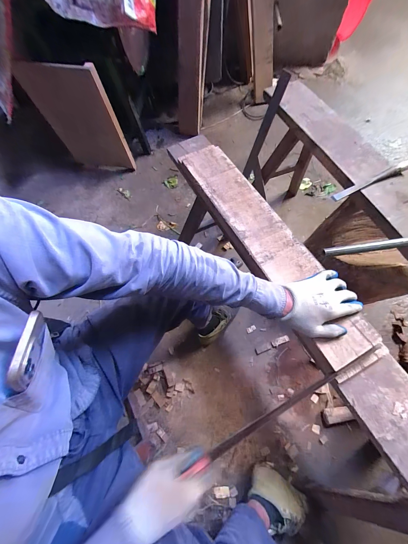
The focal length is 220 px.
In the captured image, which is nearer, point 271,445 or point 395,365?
point 395,365

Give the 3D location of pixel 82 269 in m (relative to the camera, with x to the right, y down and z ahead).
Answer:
(-0.150, -0.002, 0.276)

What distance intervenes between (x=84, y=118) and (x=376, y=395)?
147.1 cm

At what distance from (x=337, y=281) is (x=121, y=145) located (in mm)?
1216

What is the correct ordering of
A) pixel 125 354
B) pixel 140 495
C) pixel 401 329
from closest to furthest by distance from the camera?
pixel 140 495
pixel 125 354
pixel 401 329

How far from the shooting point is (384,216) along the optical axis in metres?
0.58

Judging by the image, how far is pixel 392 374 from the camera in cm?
43.1

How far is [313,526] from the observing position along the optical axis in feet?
2.15

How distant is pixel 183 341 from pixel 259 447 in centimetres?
44.4

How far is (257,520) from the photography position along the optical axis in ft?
1.68

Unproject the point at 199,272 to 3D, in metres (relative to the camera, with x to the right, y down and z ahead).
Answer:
(-0.008, 0.001, 0.357)

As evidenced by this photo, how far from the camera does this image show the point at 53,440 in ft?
0.99

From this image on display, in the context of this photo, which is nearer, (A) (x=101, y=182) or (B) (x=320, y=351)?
(B) (x=320, y=351)

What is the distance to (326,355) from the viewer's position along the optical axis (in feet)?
1.36

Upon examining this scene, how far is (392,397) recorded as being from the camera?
41.5 cm

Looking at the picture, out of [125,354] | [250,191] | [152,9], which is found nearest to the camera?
[125,354]

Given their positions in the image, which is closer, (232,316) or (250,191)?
(250,191)

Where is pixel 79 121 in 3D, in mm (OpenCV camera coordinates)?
(-606, -738, 1088)

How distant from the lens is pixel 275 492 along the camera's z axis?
63.9cm

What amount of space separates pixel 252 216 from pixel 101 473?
24.35 inches

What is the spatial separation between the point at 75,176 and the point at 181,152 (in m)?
1.00

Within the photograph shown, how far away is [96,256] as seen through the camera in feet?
0.90

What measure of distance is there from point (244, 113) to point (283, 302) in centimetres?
152.2
